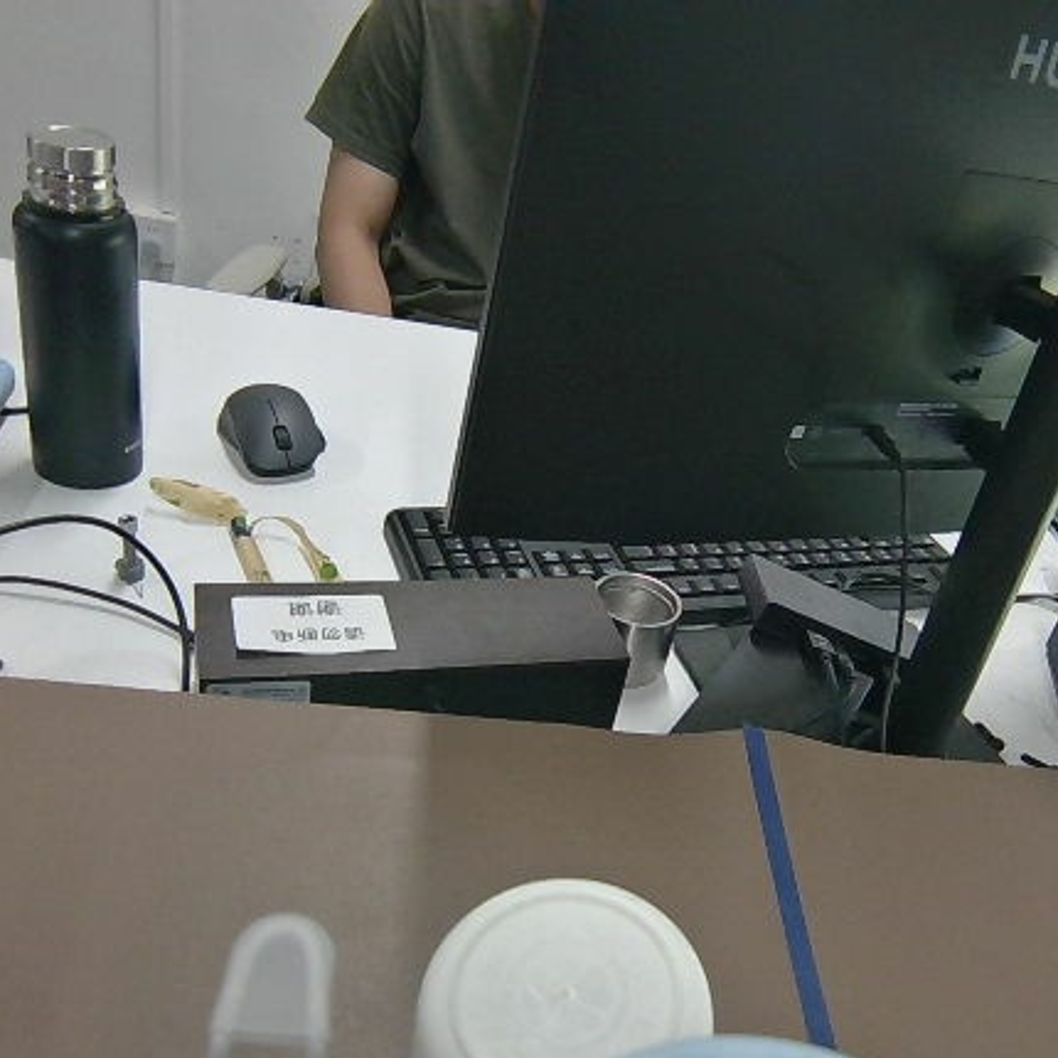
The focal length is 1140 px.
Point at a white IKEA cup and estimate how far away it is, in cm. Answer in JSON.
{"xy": [567, 973], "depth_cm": 22.6}
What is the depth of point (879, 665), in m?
0.734
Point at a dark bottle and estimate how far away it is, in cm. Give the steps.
Pixel: (75, 234)
Edge pixels: (72, 128), (81, 485)
Size in the image = sqrt((81 - 72)^2 + (485 - 128)^2) = 357 px
Real size ≈ 22.8 cm
Distance = focal length * real size / size in the image = 1140 * 22.8 / 357 = 72.8 cm
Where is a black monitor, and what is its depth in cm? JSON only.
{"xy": [781, 202], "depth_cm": 50.9}
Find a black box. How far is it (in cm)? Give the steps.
Pixel: (530, 650)
Edge pixels: (197, 619), (626, 656)
Size in the image = sqrt((626 - 197)^2 + (656 - 619)^2) = 431 px
Real size ≈ 22.7 cm
Distance = focal length * real size / size in the image = 1140 * 22.7 / 431 = 60.0 cm
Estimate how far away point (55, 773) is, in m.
0.437
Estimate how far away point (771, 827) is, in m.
0.492
